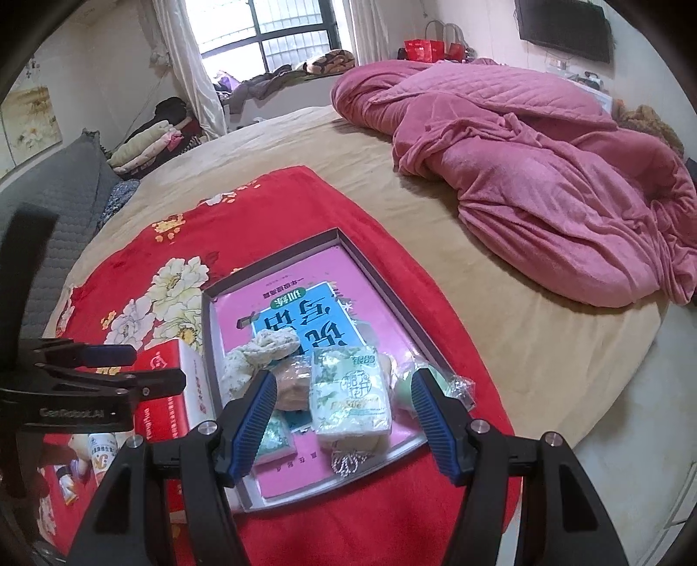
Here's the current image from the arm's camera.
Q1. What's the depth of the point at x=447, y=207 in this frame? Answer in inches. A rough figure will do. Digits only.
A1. 17

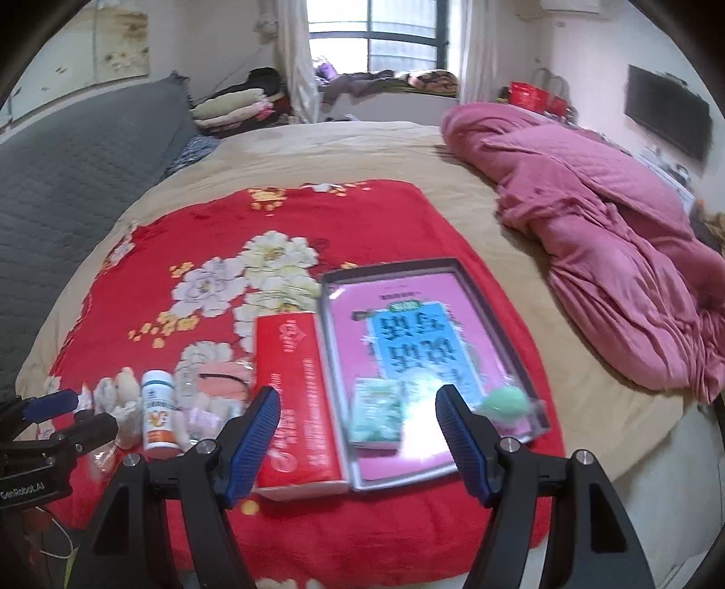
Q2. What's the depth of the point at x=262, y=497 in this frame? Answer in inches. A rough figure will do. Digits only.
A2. 9

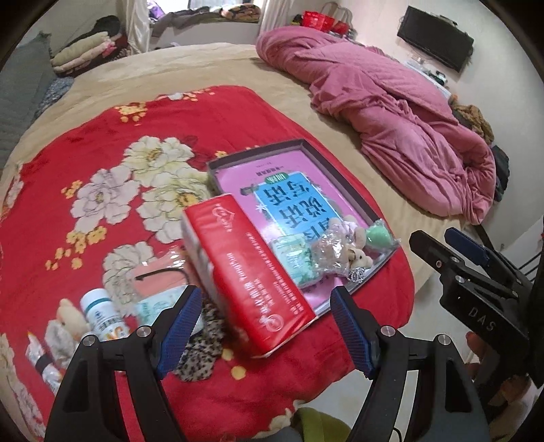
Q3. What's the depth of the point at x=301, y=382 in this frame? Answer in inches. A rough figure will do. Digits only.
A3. 8

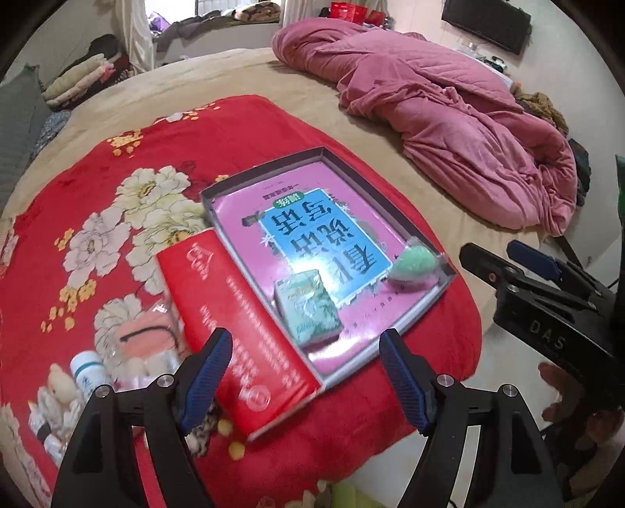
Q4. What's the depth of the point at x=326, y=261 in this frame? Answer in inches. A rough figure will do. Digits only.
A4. 12

